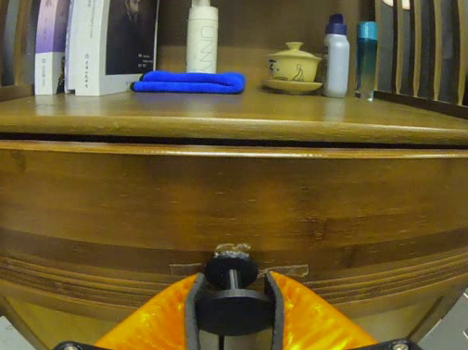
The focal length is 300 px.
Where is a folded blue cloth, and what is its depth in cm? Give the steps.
Pixel: (189, 81)
Opposite edges: (135, 82), (244, 83)
Size in pixels = sqrt((244 - 135)**2 + (83 - 82)**2) = 109 px
Actual size ~ 13.8 cm
Depth = focal length * actual size / size in pixels = 300 * 13.8 / 109 = 38.0 cm
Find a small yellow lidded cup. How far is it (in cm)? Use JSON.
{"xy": [294, 64], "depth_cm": 38.7}
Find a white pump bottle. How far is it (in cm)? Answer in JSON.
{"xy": [201, 28], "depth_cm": 38.8}
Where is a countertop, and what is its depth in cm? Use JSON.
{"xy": [227, 119], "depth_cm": 17.8}
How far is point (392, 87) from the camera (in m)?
0.434
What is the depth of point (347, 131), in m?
0.178
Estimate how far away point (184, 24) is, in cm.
48.1
